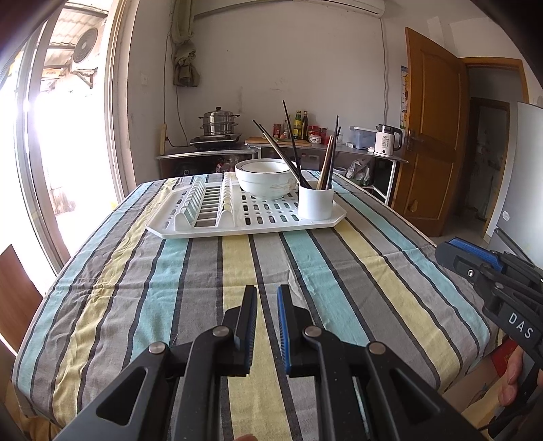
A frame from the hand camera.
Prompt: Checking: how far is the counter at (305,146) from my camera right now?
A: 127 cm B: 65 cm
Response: A

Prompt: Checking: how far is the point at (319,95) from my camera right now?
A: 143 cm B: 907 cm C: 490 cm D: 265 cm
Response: A

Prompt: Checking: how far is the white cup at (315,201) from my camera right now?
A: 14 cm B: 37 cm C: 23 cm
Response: B

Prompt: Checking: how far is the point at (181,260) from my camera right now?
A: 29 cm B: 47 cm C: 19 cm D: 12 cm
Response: A

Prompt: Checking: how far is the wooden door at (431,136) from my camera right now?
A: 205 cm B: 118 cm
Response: B

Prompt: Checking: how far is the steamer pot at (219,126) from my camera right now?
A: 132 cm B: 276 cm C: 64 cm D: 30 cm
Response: A

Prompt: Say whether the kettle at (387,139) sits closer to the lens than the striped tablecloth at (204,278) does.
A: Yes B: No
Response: B

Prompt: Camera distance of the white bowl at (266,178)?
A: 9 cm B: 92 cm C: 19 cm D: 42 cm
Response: D

